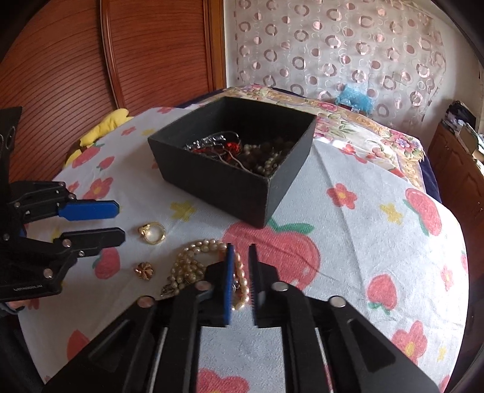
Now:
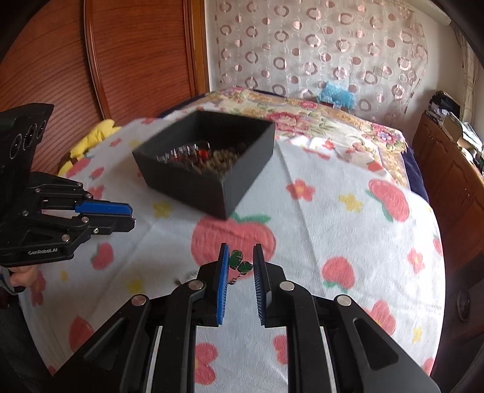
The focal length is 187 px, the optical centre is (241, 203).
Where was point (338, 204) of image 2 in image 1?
[380, 214]
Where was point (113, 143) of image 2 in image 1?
[126, 131]
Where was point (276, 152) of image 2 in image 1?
[313, 151]
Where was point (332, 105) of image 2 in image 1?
[350, 108]
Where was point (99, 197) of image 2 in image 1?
[106, 192]
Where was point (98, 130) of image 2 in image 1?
[110, 119]
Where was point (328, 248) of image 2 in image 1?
[373, 265]
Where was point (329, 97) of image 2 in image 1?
[347, 100]
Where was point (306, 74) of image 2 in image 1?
[325, 76]
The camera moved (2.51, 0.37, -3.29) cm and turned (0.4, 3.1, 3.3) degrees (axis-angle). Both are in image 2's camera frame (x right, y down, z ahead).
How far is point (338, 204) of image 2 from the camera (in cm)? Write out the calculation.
Match in image 1: (380, 214)
Lens distortion: too large to triangulate
Depth by eye ≈ 19.8 cm
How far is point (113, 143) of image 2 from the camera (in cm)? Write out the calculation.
Match in image 1: (126, 131)
Lens distortion: too large to triangulate
Depth by eye ≈ 32.8 cm
